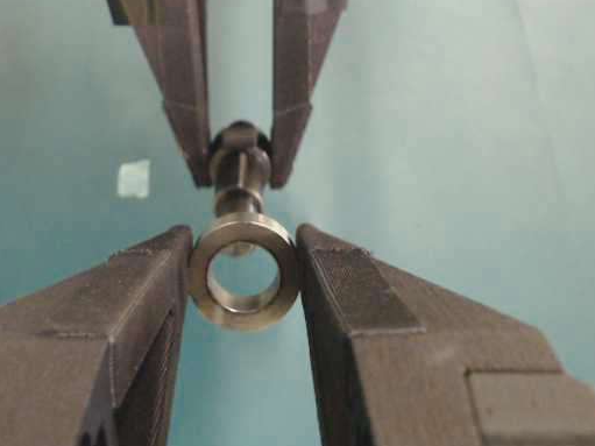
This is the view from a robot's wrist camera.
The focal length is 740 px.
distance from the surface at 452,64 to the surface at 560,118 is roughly 0.056 metres
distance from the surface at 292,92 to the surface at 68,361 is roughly 0.090 metres
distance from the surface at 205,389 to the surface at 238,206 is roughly 0.152 metres
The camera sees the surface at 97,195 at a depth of 0.301 metres.
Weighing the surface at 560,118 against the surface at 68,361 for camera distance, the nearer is the surface at 68,361.
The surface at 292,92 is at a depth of 0.153 metres.
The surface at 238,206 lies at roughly 0.151 metres from the camera.
